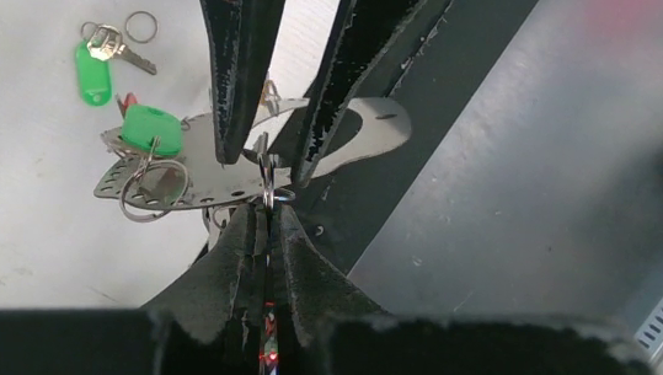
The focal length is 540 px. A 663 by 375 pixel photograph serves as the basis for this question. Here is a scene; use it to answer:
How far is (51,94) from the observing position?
0.365 meters

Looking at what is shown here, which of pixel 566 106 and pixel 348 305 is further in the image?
pixel 566 106

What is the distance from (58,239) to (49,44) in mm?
148

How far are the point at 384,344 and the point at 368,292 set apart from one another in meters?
0.473

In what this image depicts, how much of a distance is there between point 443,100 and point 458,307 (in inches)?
8.01

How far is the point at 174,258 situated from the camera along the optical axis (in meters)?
0.432

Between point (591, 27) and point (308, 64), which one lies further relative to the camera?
point (591, 27)

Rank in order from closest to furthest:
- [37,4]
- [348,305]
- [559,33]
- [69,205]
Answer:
[348,305], [37,4], [69,205], [559,33]

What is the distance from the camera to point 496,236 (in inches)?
20.58

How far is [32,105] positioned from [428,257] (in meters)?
0.358

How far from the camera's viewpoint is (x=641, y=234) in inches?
22.72

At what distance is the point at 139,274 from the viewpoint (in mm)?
427

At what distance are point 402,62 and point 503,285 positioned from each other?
246 mm

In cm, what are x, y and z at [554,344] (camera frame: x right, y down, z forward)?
(1.4, 1.0, 3.5)

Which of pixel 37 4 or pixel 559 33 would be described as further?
pixel 559 33

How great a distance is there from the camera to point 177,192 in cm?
16.4

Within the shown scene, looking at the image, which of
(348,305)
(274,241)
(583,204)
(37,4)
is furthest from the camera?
(583,204)

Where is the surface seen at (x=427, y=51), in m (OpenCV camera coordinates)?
(0.078, -0.113, 0.446)

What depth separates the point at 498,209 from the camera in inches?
20.25

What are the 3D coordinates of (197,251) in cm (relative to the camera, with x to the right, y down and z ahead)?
(-11.1, 5.2, 43.6)

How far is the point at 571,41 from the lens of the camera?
48.5cm

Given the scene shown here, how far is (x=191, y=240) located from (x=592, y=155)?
380 mm

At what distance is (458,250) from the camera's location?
0.514m
